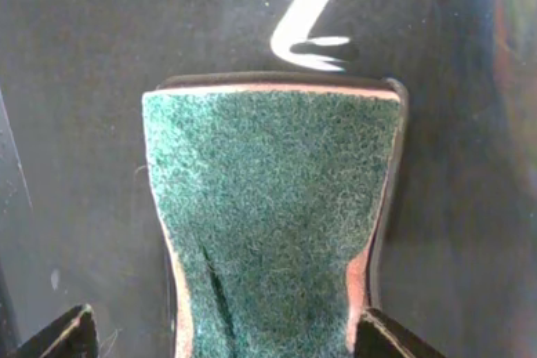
does the green sponge at (269,224) fall within 6 centimeters of gripper tips
A) Yes
B) No

A

